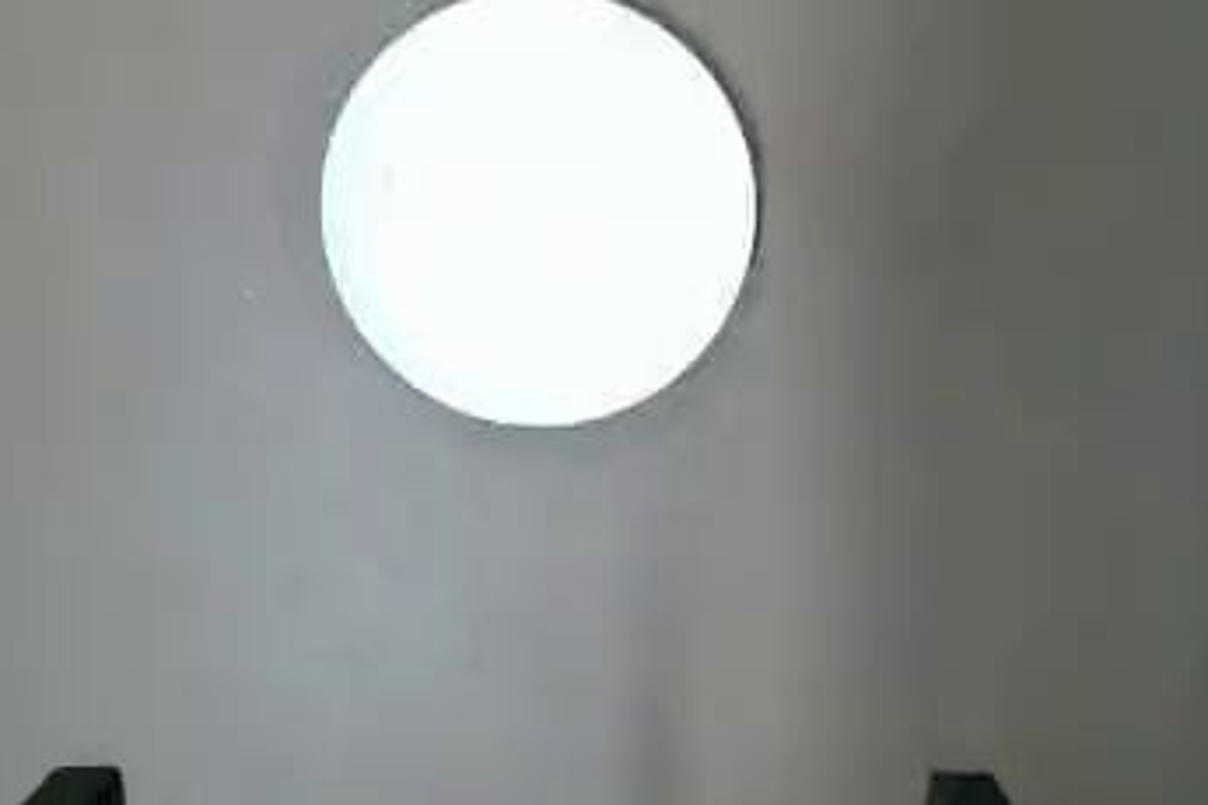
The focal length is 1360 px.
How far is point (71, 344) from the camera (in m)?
0.611
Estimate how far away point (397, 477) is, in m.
0.612
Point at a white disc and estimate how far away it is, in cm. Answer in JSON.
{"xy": [537, 173], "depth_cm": 59.3}
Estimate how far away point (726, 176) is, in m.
0.586
